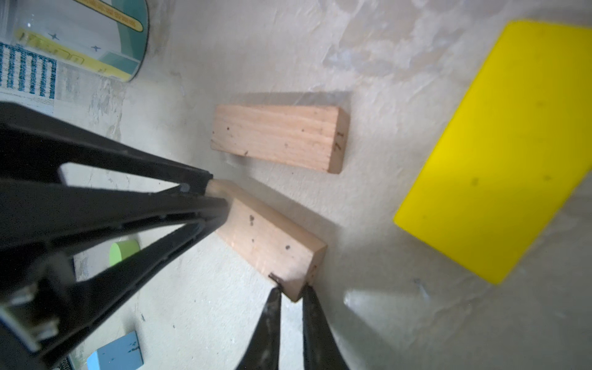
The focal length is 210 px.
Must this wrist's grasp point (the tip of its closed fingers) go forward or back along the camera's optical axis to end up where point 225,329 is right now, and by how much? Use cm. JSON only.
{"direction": "forward", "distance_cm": 4.0}

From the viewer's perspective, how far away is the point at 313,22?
10.3cm

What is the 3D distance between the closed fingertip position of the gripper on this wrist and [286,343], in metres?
0.032

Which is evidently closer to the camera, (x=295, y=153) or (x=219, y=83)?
(x=295, y=153)

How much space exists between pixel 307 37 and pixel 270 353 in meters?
0.123

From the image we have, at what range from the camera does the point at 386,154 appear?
84mm

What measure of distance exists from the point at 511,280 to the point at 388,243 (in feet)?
0.117

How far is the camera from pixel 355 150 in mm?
91

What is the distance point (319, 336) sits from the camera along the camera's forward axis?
6.6cm

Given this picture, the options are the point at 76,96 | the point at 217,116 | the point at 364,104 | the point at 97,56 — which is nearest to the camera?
the point at 364,104

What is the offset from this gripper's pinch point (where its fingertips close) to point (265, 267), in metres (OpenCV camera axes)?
(-0.012, -0.013, 0.004)

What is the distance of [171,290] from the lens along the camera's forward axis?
0.169 meters

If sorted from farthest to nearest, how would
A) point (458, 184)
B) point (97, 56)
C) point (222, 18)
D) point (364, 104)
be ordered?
point (97, 56), point (222, 18), point (364, 104), point (458, 184)

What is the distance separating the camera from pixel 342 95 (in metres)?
0.094

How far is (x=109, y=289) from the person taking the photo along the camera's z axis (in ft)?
0.258

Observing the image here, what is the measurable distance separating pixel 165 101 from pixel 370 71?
16.8 cm

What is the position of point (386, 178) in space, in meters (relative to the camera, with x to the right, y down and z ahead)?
(0.038, -0.002, 0.084)

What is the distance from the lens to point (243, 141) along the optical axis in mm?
107

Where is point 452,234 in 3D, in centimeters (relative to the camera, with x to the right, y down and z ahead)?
(4.7, 1.4, 6.1)

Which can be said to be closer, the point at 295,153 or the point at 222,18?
the point at 295,153

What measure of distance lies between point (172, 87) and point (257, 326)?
17.9 cm

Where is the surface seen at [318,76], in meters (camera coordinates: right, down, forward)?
(0.012, -0.048, 0.101)

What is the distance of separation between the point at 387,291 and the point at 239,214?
7.4 cm

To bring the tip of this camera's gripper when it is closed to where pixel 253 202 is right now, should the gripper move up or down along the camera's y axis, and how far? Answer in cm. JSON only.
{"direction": "up", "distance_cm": 4.0}

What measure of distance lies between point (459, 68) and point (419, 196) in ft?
0.149

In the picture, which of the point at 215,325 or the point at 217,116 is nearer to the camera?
the point at 217,116

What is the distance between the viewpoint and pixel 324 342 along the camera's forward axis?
0.210ft
